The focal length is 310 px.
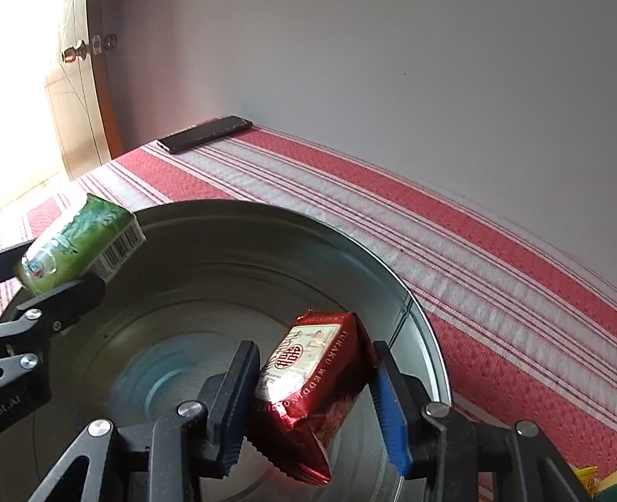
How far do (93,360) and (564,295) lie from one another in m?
0.434

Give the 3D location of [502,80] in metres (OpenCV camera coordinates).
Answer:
(0.216, -0.195, 0.266)

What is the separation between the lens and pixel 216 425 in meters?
0.069

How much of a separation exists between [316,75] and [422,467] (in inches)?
18.62

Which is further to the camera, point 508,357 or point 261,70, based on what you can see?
point 261,70

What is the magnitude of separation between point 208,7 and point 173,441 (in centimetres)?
66.1

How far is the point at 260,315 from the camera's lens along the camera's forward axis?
22.0 centimetres

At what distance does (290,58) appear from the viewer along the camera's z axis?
16.62 inches

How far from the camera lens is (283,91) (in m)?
0.464

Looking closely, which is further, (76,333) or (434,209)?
(434,209)

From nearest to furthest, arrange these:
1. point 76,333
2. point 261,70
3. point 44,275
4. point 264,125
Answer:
point 44,275 → point 76,333 → point 261,70 → point 264,125

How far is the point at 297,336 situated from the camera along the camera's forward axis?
0.111m

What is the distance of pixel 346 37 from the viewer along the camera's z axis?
35.2cm

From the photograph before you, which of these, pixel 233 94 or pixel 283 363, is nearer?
pixel 283 363

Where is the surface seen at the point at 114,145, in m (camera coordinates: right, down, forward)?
(-0.552, -0.308, 0.739)

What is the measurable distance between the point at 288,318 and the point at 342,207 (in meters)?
0.163

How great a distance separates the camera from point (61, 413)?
141 millimetres

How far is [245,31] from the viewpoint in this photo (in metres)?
0.438

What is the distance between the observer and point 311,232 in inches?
8.18

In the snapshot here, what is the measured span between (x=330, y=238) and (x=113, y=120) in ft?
2.709

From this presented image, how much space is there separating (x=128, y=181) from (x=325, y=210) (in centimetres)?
27.5

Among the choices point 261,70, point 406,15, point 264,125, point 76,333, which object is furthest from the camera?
point 264,125

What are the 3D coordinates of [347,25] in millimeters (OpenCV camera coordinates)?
(51, -303, 341)
